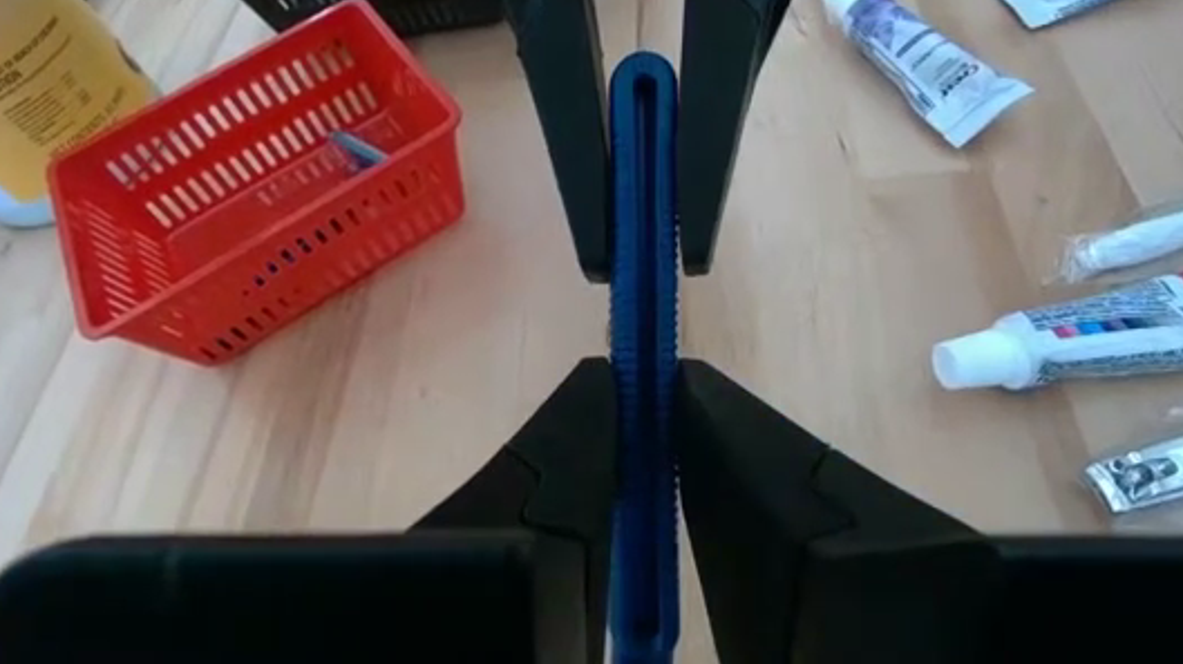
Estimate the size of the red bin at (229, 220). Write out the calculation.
True span: about 15.2 cm
Opposite edges: (74, 299), (437, 87)
Apparent span = sqrt((437 - 74)^2 + (299 - 87)^2) = 420 px
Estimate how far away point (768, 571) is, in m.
0.066
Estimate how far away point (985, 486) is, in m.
0.217
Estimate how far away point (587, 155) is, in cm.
10.6
